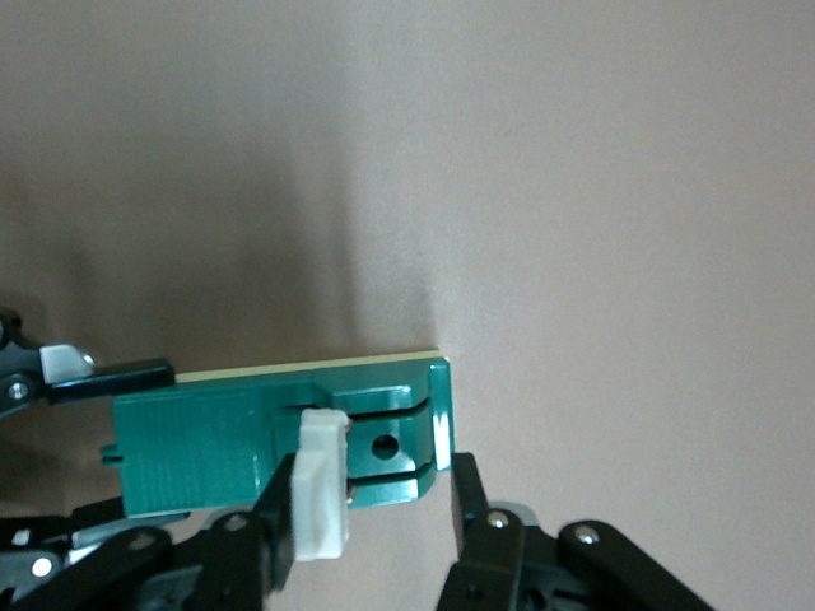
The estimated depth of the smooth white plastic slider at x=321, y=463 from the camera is 14 cm.
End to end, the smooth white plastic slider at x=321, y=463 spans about 4 cm.
